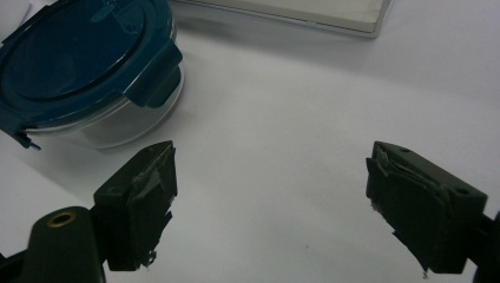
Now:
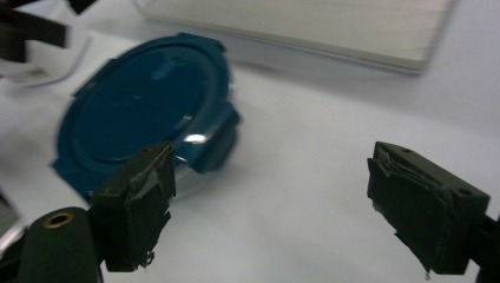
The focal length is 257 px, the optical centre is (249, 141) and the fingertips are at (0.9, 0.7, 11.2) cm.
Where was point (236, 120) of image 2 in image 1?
[180, 58]
